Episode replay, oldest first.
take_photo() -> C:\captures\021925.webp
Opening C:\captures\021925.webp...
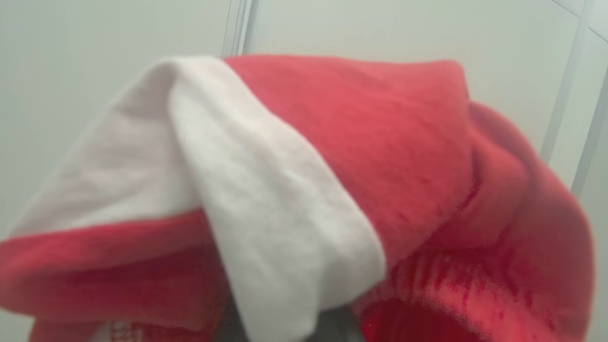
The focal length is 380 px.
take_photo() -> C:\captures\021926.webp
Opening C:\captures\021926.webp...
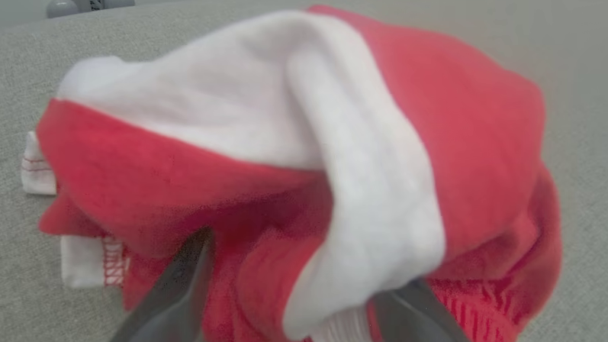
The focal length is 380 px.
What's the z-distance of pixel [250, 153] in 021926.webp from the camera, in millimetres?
80 mm.
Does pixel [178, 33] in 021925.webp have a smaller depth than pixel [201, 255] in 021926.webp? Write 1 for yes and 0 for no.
0
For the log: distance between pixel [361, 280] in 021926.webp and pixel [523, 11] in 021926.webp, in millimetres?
383 mm.
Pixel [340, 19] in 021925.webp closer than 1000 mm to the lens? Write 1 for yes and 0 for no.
1
